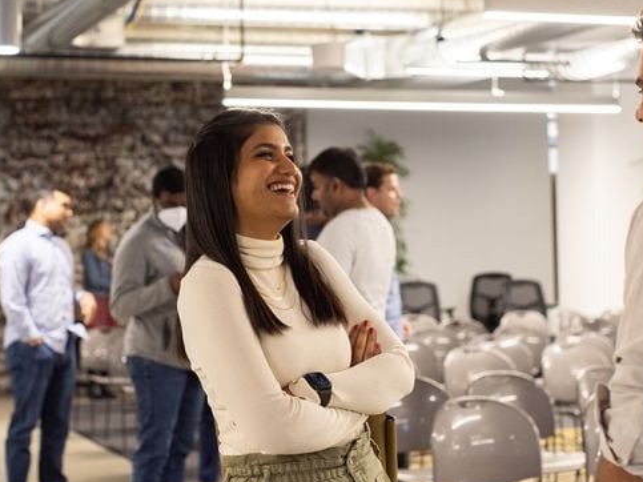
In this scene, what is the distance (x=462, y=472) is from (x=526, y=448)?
0.30 m

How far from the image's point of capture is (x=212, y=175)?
9.08 ft

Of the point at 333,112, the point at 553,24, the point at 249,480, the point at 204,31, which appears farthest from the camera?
the point at 333,112

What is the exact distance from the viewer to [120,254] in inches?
260

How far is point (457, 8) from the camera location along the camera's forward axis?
14378mm

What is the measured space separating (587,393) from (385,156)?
425 inches

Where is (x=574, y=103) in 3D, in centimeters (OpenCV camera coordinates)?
(230, -125, 1285)

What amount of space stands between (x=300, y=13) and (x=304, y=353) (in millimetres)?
11568

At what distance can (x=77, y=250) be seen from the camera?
659 inches

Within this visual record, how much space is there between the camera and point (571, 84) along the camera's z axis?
696 inches

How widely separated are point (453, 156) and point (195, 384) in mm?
12123

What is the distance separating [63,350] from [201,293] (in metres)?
5.62

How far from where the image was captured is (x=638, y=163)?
16981mm

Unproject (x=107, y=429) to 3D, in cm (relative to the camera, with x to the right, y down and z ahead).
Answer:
(-183, 160, 1213)

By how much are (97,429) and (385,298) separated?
6.39 meters

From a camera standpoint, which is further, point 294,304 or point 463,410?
point 463,410

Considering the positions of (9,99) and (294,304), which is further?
(9,99)

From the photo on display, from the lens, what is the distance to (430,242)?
18323mm

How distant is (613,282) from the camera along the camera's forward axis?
17.4m

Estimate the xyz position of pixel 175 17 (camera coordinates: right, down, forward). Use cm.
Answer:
(-138, -209, 1325)

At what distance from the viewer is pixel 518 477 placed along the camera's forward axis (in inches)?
220

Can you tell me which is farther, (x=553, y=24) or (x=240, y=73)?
(x=240, y=73)

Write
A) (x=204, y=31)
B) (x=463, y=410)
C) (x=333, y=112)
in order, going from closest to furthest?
(x=463, y=410)
(x=204, y=31)
(x=333, y=112)
